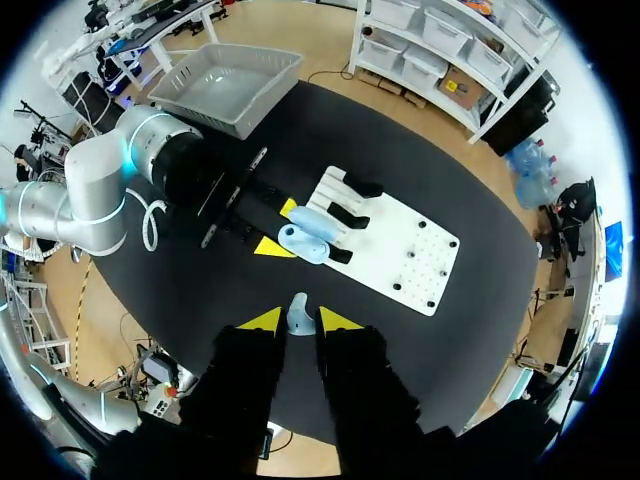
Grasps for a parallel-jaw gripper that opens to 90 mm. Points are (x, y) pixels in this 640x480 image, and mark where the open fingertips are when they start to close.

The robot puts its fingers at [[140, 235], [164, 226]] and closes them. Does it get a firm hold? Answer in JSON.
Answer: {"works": true}

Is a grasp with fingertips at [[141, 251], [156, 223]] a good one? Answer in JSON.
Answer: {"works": false, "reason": "finger_hits_object"}

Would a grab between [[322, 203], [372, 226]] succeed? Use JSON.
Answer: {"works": true}

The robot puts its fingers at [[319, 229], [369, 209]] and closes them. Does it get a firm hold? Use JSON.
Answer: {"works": false, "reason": "blocked"}

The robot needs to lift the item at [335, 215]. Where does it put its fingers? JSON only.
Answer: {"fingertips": [[339, 230], [354, 209]]}

